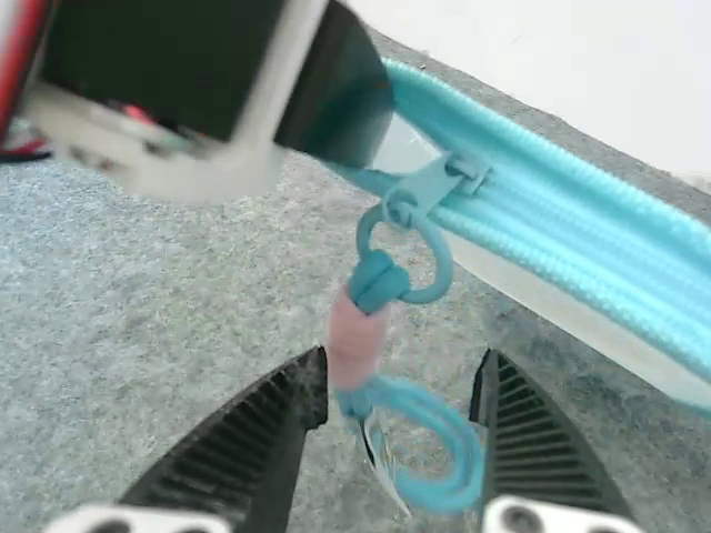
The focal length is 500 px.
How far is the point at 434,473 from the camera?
0.245 metres

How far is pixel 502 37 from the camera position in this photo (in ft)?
1.494

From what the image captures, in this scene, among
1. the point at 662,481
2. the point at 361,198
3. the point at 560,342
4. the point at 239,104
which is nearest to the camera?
the point at 239,104

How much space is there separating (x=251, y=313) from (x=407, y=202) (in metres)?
0.201

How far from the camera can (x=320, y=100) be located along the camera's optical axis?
8.4 cm

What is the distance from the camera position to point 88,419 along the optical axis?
26.5 centimetres

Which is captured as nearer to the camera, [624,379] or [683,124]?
[624,379]

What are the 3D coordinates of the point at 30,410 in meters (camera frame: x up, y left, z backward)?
(-0.079, 0.169, -0.267)

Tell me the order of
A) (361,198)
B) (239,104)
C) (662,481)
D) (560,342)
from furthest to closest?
1. (361,198)
2. (560,342)
3. (662,481)
4. (239,104)

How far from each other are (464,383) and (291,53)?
0.235 metres

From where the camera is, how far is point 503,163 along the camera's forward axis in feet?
0.412

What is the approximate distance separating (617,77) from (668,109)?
4.6 cm

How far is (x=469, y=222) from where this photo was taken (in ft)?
0.410

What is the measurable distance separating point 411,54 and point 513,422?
0.481 metres

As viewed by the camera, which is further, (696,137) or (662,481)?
(696,137)

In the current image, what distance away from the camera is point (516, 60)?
1.494ft

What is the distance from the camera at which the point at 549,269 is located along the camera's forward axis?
119 millimetres

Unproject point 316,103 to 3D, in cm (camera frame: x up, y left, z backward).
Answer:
(2.6, 0.6, -8.3)

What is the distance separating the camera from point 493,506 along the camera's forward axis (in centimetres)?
7.4

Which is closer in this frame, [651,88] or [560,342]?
[560,342]

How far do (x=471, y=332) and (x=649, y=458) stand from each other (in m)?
0.105

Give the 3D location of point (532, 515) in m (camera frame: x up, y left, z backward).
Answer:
(-0.037, -0.026, -0.073)

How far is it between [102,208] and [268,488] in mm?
325
